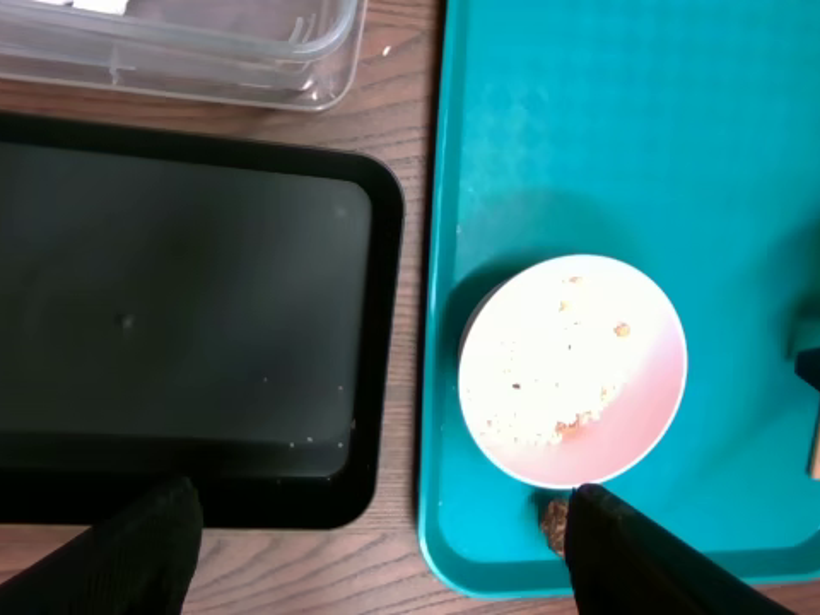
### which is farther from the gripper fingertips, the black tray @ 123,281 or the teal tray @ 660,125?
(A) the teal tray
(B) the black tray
(A) the teal tray

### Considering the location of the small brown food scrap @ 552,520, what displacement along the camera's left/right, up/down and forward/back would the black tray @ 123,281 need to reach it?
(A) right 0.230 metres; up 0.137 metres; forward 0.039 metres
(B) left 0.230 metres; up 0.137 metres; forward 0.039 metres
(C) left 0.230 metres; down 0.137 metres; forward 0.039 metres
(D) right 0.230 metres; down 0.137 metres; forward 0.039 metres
(D) right 0.230 metres; down 0.137 metres; forward 0.039 metres

